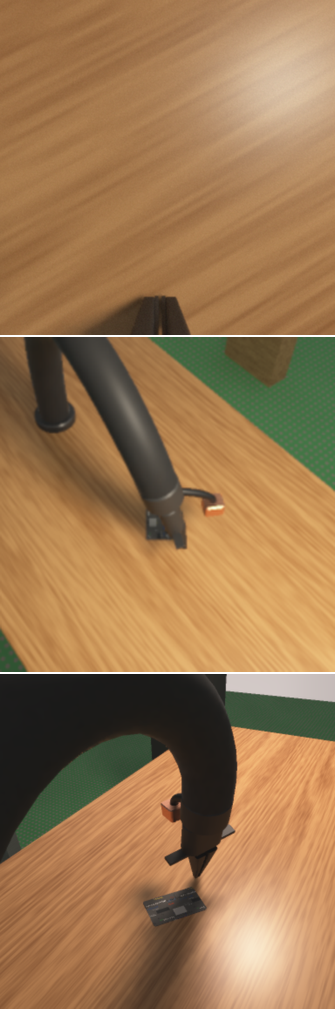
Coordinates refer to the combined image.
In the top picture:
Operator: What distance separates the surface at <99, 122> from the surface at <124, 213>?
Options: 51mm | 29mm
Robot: 29mm
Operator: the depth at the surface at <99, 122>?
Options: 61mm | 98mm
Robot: 98mm
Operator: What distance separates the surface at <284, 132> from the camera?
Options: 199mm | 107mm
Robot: 107mm
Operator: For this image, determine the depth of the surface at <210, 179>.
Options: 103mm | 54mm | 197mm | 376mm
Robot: 103mm
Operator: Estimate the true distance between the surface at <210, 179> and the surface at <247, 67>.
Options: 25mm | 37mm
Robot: 37mm
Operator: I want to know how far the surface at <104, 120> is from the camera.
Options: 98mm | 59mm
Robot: 98mm
